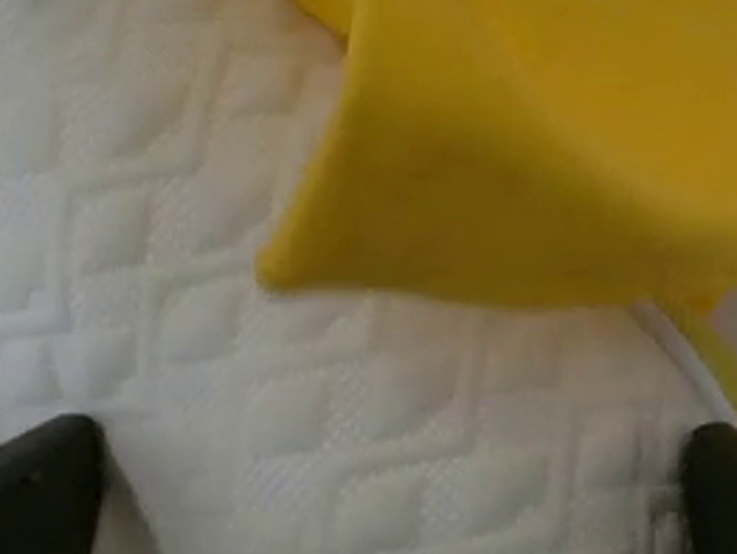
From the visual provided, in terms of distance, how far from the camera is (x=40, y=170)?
0.468 feet

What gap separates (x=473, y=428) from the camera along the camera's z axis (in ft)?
0.439

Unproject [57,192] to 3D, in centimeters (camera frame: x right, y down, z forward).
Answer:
(-3.9, -1.0, 14.0)

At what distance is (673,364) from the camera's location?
13.9 centimetres

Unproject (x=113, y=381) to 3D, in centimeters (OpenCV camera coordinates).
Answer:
(-3.1, 1.3, 13.8)

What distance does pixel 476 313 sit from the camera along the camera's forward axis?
0.447 ft

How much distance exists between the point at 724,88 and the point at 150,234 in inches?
2.95

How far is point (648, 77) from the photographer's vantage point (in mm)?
140

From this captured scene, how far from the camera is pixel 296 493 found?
0.134m

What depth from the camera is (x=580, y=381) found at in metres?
0.136

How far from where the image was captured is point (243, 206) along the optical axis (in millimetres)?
137

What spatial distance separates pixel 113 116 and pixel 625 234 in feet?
0.216

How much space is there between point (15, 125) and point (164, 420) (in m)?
0.043

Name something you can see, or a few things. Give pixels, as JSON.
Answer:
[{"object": "pillowcase", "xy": [518, 85]}]
